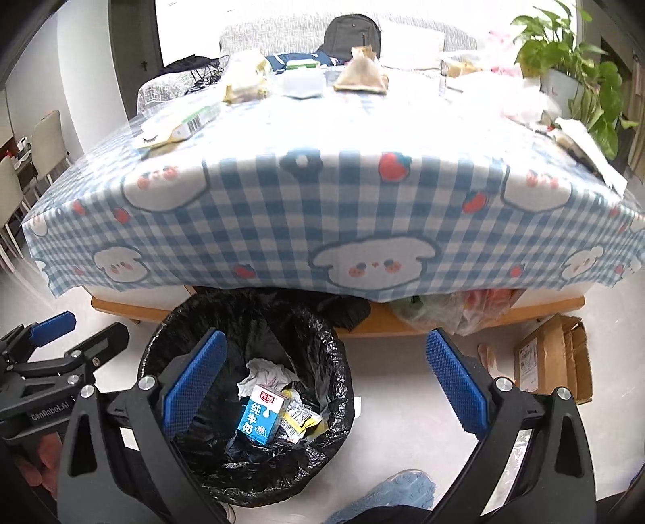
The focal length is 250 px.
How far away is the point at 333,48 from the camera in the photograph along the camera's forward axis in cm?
107.5

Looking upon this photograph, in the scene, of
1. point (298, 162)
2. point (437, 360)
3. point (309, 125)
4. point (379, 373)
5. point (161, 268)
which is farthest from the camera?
point (379, 373)

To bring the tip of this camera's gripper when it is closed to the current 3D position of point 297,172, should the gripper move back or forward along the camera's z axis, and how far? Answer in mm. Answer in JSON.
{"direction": "forward", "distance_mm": 38}

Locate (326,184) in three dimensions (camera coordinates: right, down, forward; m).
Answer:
(-0.002, -0.057, 0.174)

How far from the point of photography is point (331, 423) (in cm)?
21.5

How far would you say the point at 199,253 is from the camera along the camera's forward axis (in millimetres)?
236

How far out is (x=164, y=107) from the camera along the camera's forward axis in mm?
456

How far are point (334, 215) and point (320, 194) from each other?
23 millimetres

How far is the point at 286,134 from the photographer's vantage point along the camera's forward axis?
0.184m

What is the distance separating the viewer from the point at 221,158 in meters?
0.163

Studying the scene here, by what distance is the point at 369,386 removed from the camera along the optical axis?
46.7cm

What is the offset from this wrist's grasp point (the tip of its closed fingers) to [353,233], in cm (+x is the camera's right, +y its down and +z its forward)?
(2.0, -6.2, 8.1)

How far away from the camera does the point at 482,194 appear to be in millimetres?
171

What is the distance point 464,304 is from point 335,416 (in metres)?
0.236

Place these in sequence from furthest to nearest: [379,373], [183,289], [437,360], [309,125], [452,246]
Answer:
1. [379,373]
2. [183,289]
3. [452,246]
4. [309,125]
5. [437,360]

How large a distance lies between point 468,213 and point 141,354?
2.518 feet

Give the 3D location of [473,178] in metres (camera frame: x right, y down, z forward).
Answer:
(0.112, -0.065, 0.162)

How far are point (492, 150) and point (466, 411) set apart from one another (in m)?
0.216

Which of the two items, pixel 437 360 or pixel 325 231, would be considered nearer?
pixel 437 360

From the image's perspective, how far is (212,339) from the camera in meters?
0.095

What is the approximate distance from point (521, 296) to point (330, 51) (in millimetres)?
1533

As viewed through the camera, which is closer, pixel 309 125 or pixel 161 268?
pixel 309 125

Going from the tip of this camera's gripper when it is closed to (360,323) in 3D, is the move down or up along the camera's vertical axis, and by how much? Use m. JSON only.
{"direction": "down", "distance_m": 0.063}

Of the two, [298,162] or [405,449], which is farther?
[405,449]

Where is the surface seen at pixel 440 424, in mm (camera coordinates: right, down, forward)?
(233, 340, 402)

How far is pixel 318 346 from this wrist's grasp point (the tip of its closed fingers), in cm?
17.5

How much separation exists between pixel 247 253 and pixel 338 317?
0.192 metres
